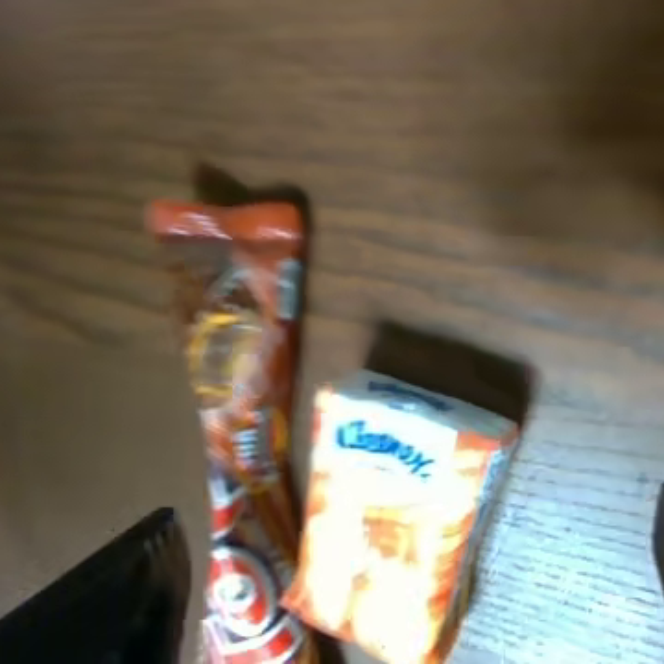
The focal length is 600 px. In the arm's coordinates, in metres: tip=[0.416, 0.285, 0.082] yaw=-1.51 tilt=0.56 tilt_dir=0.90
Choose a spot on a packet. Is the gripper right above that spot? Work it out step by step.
Packet: at (412, 449)
Where the gripper would land: (508, 454)
Gap right in the picture ≈ -0.023 m
Gap up in the picture ≈ 0.000 m
Picture right, in the arm's axes = (cos(yaw), sin(yaw)) = (cos(-1.51), sin(-1.51)) = (0.061, -0.998)
Picture up, in the arm's axes = (-sin(yaw), cos(yaw)) = (0.998, 0.061)
Move = gap right × picture right + gap up × picture up = -0.023 × (0.061, -0.998) + 0.000 × (0.998, 0.061) = (-0.001, 0.023) m
Target = tip + move = (0.416, 0.285) + (-0.001, 0.023) = (0.415, 0.308) m
Length of the move = √((-0.001)² + 0.023²) = 0.023 m
Lined up (within 0.02 m)? 0.023 ≥ 0.02, so no
